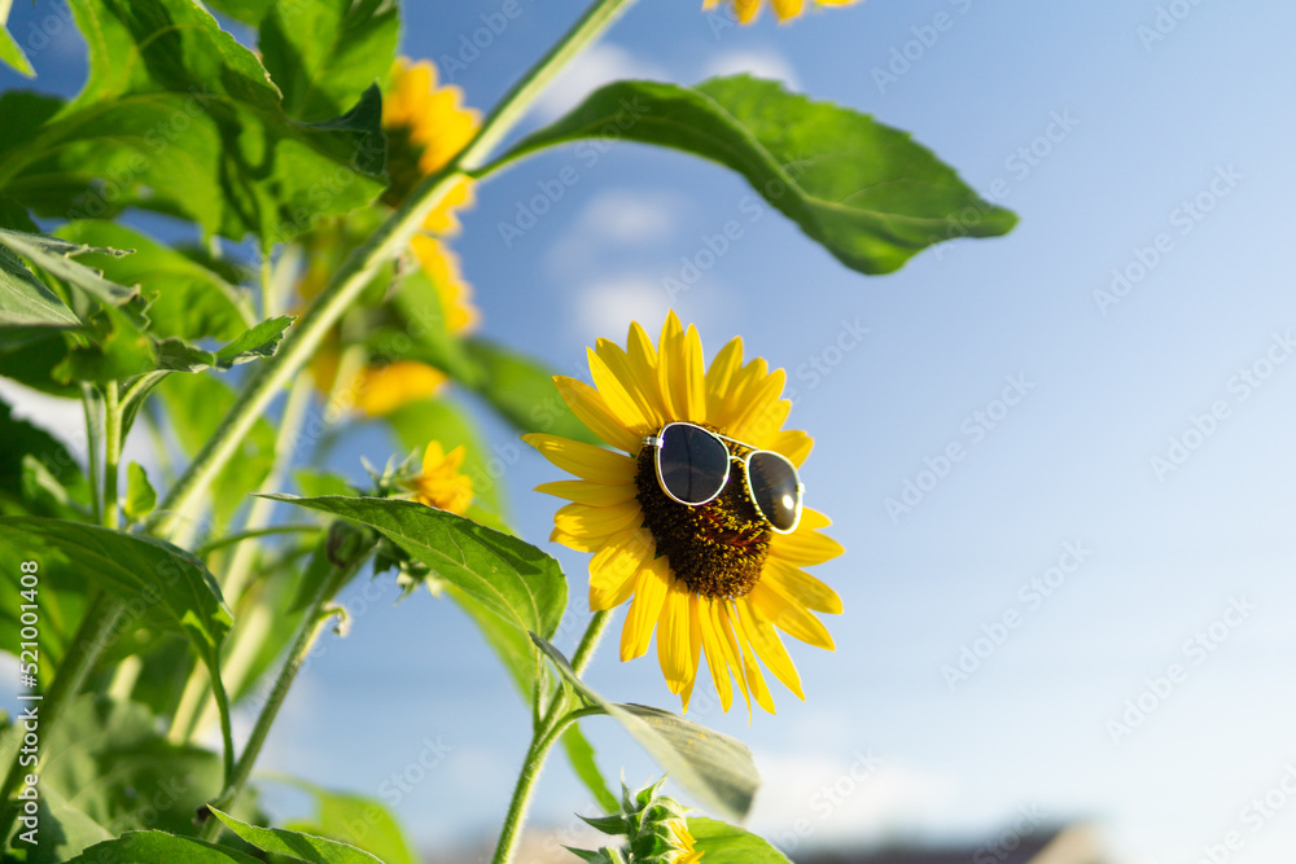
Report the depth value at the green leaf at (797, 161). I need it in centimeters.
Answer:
about 47.6cm
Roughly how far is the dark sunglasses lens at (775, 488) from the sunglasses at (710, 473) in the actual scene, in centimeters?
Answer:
about 2.5cm
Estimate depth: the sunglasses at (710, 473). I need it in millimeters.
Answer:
about 454mm
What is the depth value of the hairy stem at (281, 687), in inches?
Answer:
about 17.7in
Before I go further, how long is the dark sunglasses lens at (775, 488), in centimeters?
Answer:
about 3.1cm
